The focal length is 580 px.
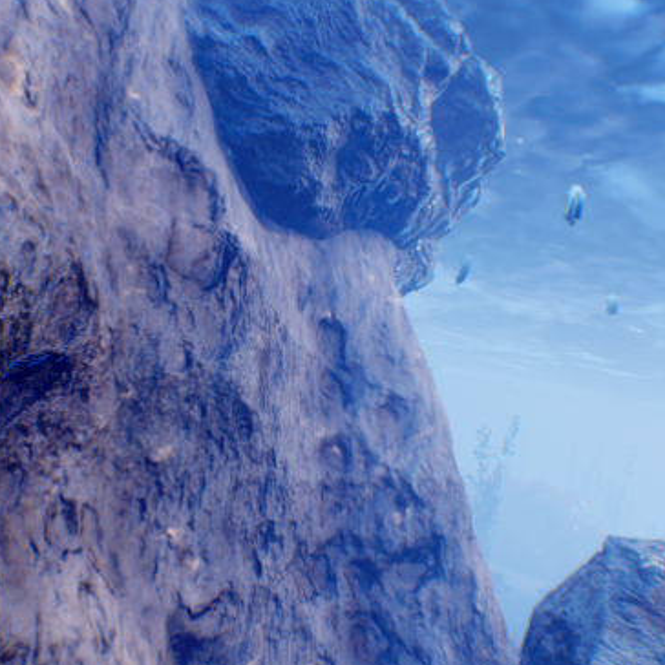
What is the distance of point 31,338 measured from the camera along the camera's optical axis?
3.23 meters

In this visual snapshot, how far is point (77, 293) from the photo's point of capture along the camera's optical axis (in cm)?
357

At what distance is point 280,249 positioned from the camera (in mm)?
7197

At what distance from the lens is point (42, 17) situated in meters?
4.08

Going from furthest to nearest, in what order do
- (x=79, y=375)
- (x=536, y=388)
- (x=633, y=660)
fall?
1. (x=536, y=388)
2. (x=633, y=660)
3. (x=79, y=375)

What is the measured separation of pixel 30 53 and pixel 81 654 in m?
3.88

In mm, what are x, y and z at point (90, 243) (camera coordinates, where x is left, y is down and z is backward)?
(1668, -600, -3861)

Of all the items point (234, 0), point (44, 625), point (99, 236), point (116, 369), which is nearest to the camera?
point (44, 625)

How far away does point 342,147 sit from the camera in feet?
23.8

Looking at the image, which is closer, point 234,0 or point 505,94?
point 234,0

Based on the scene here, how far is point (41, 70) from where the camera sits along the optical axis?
3.85 meters

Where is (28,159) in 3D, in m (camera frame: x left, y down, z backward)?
(1.77, -0.99, -3.25)

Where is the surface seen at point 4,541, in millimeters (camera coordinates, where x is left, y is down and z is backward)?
(1984, 1263, -3283)

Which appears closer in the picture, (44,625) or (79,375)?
(44,625)

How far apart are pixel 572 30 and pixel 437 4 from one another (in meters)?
2.51

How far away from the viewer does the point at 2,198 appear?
9.24 feet

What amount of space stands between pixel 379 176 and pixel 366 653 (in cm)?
581

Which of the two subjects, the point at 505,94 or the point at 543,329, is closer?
the point at 505,94

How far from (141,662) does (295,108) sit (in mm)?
5693

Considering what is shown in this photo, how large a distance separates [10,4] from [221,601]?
4.94m

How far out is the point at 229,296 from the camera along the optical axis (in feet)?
18.4

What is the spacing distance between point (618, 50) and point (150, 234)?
8809 mm

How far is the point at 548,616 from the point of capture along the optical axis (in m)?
6.34
